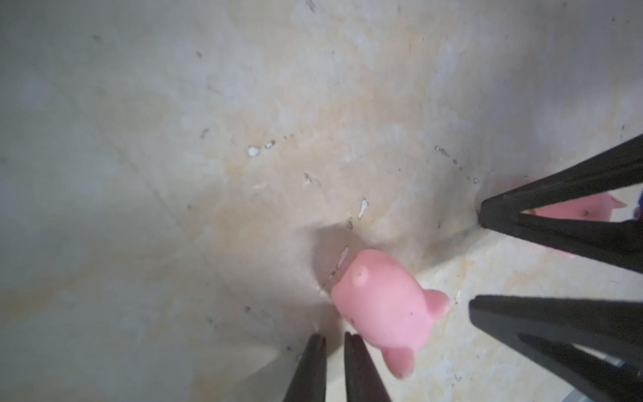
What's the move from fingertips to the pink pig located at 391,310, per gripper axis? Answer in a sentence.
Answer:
That's 2.1 cm right, 2.8 cm up and 1.1 cm back.
